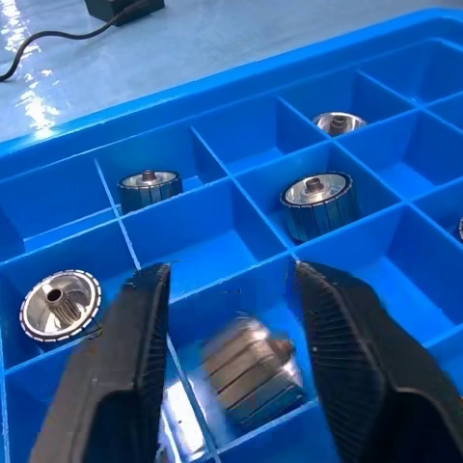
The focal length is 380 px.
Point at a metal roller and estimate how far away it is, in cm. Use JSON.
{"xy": [320, 203], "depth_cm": 16.5}
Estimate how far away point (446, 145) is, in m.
0.176
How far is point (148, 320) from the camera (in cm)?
7.0
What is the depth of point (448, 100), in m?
0.182
